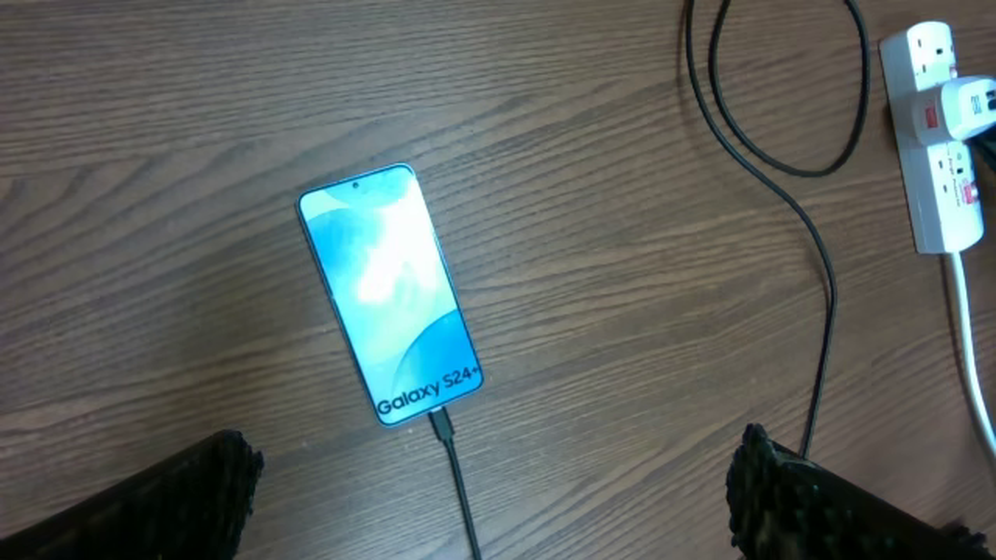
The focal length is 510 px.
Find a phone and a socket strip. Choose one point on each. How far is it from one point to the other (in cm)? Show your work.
Phone: at (364, 215), depth ≈ 31.6 cm
Socket strip: at (918, 52), depth ≈ 43.5 cm
Difference in the image plane ≈ 47.6 cm
Depth difference = 43.5 − 31.6 = 11.9 cm
Straight-line distance = √(difference in the image plane² + depth difference²) = √(47.6² + 11.9²) = 49.1 cm
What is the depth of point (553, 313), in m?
0.366
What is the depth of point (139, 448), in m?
0.289
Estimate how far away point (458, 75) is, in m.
0.341
